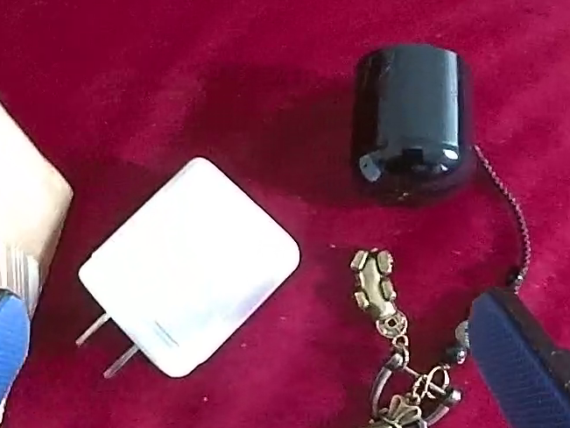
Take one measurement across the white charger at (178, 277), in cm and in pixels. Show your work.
Real size ≈ 5.0 cm
Endpoints: (125, 332), (254, 202)
Size in pixels = √((254 - 125)² + (332 - 202)²) = 183 px
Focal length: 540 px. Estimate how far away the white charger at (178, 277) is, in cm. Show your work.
Depth = focal length · real size / size in pixels = 540 · 5.0 / 183 = 14.8 cm
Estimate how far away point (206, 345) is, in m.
0.13
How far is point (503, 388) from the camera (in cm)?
8.8
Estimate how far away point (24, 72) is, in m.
0.20
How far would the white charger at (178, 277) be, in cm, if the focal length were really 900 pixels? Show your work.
Depth = focal length · real size / size in pixels = 900 · 5.0 / 183 = 24.6 cm
